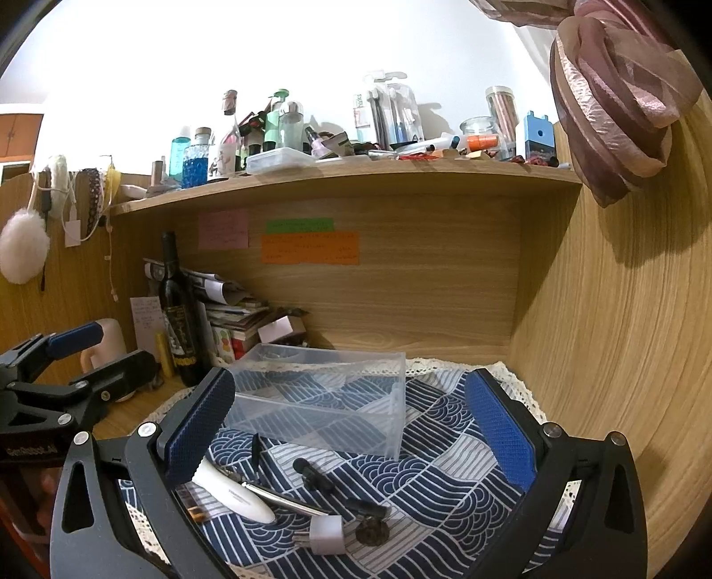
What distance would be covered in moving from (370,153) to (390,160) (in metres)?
0.031

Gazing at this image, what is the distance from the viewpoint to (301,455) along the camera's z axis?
0.300 m

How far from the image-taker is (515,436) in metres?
0.067

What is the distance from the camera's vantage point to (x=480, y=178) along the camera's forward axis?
0.281m

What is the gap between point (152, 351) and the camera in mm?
478

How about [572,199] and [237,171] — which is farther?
[237,171]

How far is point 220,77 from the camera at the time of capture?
1.575 ft

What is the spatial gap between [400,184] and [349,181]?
7.8 cm

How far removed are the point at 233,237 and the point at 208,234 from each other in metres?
0.074

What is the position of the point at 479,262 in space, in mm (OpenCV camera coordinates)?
(242, -62, 473)

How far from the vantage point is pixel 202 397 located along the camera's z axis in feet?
0.271

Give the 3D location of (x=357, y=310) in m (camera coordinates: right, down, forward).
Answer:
(0.015, 0.030, 0.547)

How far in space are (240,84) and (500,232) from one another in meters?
0.671

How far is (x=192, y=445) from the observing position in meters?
0.069

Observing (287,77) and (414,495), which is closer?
(414,495)

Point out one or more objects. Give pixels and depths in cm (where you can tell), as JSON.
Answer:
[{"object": "adapter", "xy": [325, 535]}, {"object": "silver clip", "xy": [285, 499], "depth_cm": 22.4}]

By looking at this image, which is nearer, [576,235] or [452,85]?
[576,235]

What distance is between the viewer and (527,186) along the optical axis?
0.293 meters
